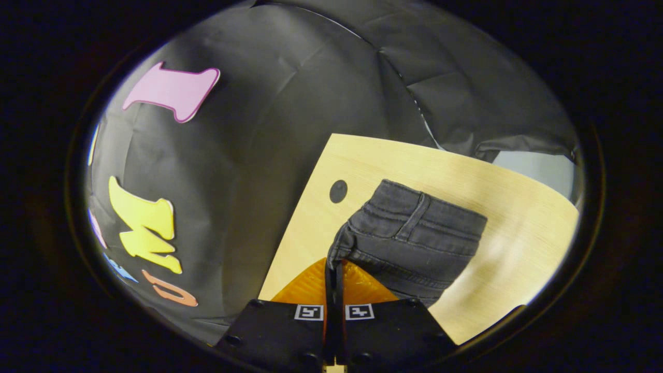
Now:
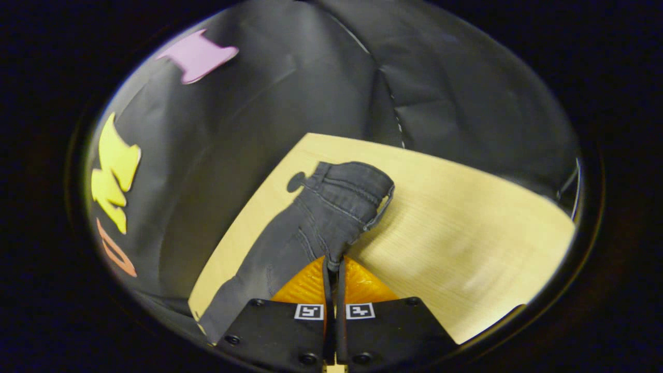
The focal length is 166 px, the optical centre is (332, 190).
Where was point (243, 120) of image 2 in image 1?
[263, 140]
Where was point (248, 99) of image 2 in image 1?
[259, 117]
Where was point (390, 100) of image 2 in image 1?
[400, 79]
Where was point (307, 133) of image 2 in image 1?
[332, 135]
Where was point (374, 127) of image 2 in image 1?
[393, 111]
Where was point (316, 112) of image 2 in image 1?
[332, 110]
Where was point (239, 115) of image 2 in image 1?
[256, 136]
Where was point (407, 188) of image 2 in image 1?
[460, 193]
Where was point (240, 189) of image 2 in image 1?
[284, 206]
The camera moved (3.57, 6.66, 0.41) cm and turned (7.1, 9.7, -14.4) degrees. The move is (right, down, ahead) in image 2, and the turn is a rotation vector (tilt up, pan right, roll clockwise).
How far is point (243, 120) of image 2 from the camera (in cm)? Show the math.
Match in image 1: (263, 140)
Lens distortion: too large to triangulate
Depth ≈ 37.1 cm
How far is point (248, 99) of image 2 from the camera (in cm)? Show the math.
Match in image 1: (259, 117)
Lens distortion: too large to triangulate
Depth ≈ 34.9 cm
